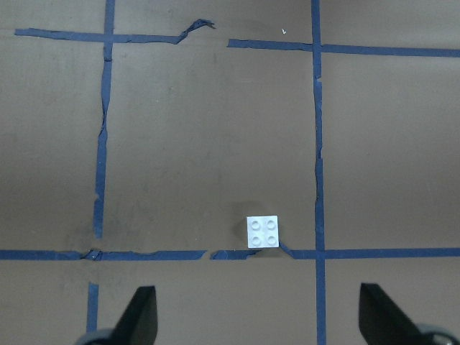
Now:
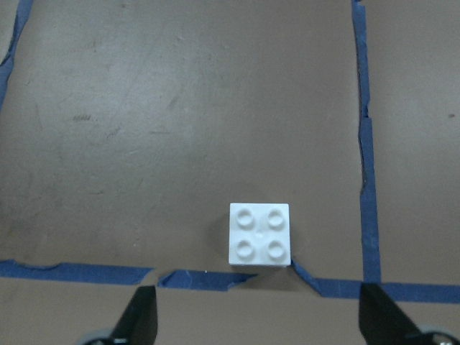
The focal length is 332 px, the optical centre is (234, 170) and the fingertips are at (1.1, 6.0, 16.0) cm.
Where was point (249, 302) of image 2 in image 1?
[258, 264]
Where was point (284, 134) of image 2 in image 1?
[273, 170]
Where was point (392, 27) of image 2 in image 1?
[338, 97]
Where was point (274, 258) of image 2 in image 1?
[270, 244]
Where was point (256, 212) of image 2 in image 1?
[261, 221]
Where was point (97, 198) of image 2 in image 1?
[171, 214]
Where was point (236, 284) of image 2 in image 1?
[251, 255]
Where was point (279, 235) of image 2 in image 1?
[273, 232]
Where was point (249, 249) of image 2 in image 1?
[258, 241]
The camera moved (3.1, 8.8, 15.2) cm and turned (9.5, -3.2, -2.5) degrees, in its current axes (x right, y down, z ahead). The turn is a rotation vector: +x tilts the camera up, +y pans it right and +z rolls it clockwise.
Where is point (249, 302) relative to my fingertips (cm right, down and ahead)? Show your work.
In image 1: (258, 264)
Lens distortion: small
With the camera's turn undone = (258, 264) rotated by (-9.5, 3.2, 2.5) degrees = (273, 329)
Disparity in y = 329 - 302 = 27 px
Pixels from centre = 329 - 170 = 159 px
Depth = (focal length * move down - pixels from centre * move ahead) / disparity = (332 * 8.8 - 159 * 15.2) / 27 = (2921.6 - 2416.8) / 27 = 504.8 / 27 = 18.7 cm
Right of the camera = (x - centre x) * depth / focal length = (249 - 234) * 18.7 / 332 = 0.8 cm
Down from the camera = (y - centre y) * depth / focal length = (302 - 170) * 18.7 / 332 = 7.4 cm
Offset = (right, down, depth) - fingertips = (0.8, 7.4, 18.7) - (1.1, 6.0, 16.0) = (-0.3, 1.4, 2.7) cm
Between the fingers? no
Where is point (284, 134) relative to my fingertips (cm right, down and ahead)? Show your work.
In image 1: (273, 170)
Lens distortion: small
With the camera's turn undone = (273, 170) rotated by (-9.5, 3.2, 2.5) degrees = (291, 228)
Disparity in y = 228 - 134 = 94 px
Pixels from centre = 228 - 170 = 58 px
Depth = (focal length * move down - pixels from centre * move ahead) / disparity = (332 * 8.8 - 58 * 15.2) / 94 = (2921.6 - 881.6) / 94 = 2040 / 94 = 21.7 cm
Right of the camera = (x - centre x) * depth / focal length = (284 - 234) * 21.7 / 332 = 3.3 cm
Down from the camera = (y - centre y) * depth / focal length = (134 - 170) * 21.7 / 332 = -2.4 cm
Offset = (right, down, depth) - fingertips = (3.3, -2.4, 21.7) - (1.1, 6.0, 16.0) = (2.2, -8.4, 5.7) cm
Between the fingers? no
